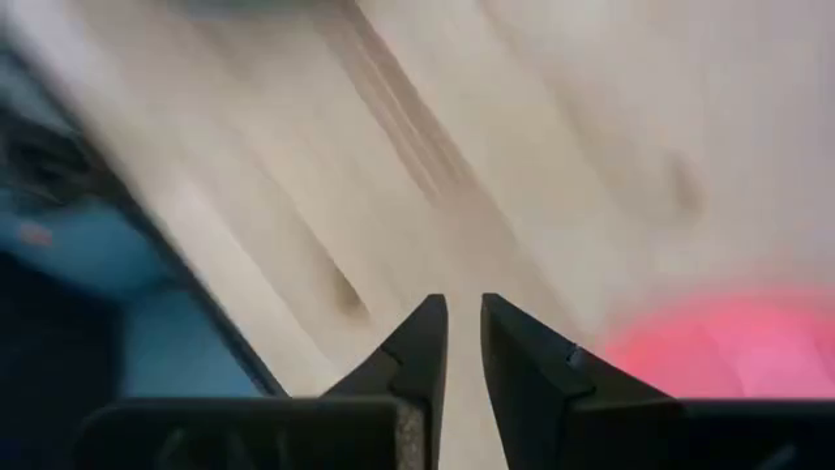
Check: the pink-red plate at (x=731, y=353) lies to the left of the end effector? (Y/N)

N

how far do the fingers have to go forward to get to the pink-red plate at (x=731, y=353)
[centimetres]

7.0cm

